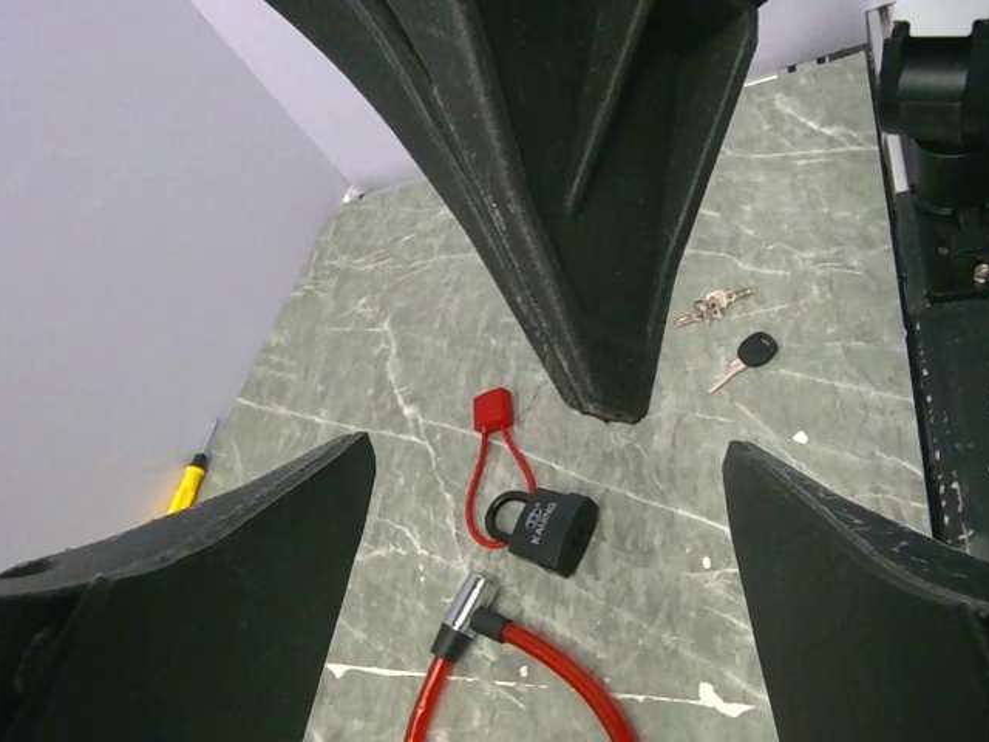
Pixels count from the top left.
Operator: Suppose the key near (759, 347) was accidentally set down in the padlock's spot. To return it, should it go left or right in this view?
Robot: right
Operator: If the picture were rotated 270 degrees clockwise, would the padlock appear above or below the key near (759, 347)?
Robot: below
